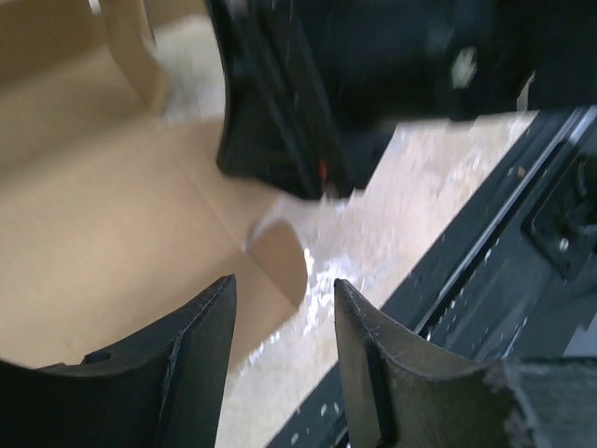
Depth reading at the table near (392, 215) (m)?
0.268
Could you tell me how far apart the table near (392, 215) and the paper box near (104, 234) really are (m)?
0.188
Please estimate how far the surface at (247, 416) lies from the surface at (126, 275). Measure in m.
0.105
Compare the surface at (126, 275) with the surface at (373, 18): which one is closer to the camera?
surface at (373, 18)
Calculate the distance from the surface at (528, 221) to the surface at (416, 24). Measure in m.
0.274
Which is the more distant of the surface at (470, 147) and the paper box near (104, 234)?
surface at (470, 147)
